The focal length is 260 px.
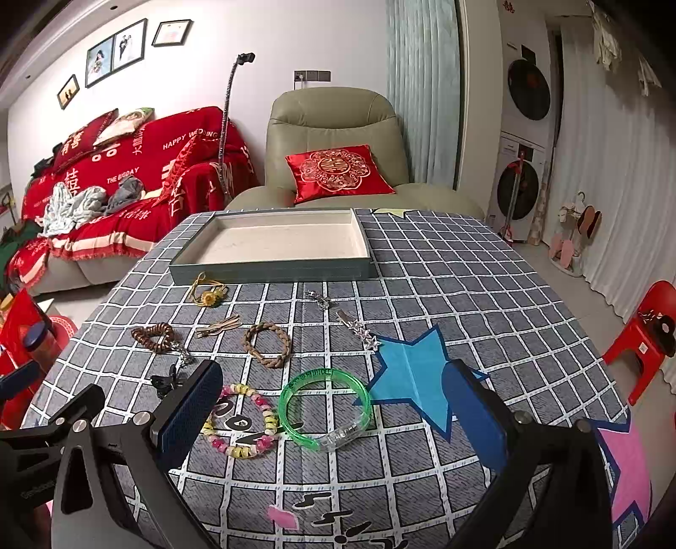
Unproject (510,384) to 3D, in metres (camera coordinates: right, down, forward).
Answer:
(0.180, 0.096, 0.203)

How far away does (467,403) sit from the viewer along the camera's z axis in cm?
7.8

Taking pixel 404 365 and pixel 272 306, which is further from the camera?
pixel 272 306

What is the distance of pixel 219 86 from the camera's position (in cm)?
128.8

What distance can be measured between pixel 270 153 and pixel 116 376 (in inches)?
51.59

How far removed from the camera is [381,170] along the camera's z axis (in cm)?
124.1

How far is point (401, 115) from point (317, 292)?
1.528 metres

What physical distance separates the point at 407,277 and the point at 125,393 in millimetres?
381

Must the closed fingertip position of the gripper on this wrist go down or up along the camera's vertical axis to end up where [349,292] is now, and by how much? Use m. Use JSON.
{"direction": "up", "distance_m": 0.032}

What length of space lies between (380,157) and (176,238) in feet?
3.695

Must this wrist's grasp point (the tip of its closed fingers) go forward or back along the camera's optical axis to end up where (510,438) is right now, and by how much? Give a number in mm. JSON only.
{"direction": "back", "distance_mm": 77}

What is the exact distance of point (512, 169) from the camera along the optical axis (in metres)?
1.332

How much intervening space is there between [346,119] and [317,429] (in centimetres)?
144.2

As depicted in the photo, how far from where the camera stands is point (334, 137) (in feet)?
3.942

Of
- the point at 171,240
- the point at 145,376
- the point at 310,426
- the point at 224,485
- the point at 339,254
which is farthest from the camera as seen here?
the point at 171,240

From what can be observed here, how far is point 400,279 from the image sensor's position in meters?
0.353

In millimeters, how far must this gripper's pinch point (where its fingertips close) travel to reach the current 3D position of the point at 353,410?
95

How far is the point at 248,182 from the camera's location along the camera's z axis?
146.7 cm

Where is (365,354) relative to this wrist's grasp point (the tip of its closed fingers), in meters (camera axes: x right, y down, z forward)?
(0.032, 0.028, 0.119)

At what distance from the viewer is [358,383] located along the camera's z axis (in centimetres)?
20.5

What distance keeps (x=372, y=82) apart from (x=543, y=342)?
6.383 feet

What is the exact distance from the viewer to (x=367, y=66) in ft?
4.401

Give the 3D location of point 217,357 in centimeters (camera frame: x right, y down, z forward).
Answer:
(-11.5, 7.0, 24.0)

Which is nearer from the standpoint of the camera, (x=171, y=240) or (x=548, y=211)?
(x=171, y=240)

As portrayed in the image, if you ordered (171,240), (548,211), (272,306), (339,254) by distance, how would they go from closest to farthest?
(272,306)
(339,254)
(171,240)
(548,211)

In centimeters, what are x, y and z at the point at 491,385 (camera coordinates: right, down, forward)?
(15.6, 9.4, 20.5)

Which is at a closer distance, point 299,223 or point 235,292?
point 235,292
